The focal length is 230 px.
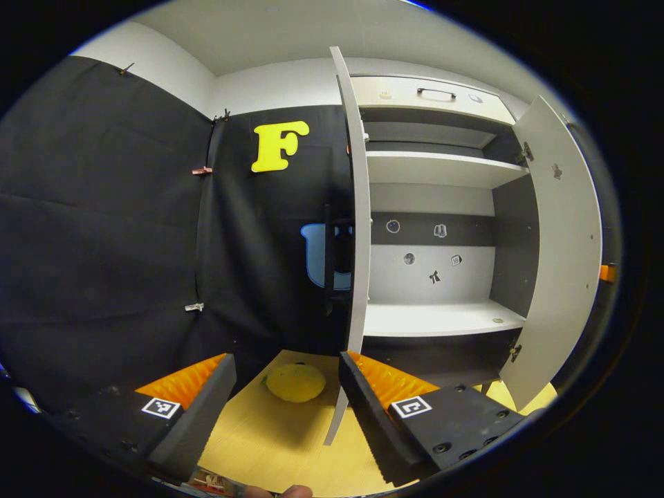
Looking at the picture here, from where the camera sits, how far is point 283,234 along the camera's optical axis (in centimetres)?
96.2

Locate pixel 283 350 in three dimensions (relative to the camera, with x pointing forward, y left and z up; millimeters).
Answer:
(987, 224, -581)

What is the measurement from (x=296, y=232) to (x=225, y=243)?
345 millimetres

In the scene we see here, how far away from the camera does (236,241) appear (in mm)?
953

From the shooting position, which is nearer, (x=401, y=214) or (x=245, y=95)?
(x=401, y=214)

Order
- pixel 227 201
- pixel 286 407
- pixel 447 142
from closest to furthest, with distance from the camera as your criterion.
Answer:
pixel 286 407 → pixel 447 142 → pixel 227 201

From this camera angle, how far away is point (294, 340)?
3.215ft

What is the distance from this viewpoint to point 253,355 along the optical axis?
3.247 ft

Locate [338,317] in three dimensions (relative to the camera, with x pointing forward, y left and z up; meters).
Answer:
(0.966, -0.039, -0.350)

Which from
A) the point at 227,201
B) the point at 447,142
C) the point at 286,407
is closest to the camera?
the point at 286,407

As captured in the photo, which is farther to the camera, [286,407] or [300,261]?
[300,261]

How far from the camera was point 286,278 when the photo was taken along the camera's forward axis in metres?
0.969

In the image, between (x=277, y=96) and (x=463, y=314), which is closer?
(x=463, y=314)

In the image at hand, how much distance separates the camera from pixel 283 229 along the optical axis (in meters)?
0.962

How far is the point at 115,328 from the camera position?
0.407 m

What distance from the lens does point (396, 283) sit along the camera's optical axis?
0.731 metres

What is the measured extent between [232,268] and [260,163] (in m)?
0.596

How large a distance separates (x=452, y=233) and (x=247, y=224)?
85.3 cm

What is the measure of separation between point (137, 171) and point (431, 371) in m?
1.285

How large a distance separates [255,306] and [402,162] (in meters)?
0.913

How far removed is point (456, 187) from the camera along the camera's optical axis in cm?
68.1

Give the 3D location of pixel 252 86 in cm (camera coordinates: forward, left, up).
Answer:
(96.4, 41.7, 117.7)

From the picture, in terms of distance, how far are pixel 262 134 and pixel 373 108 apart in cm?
71.3
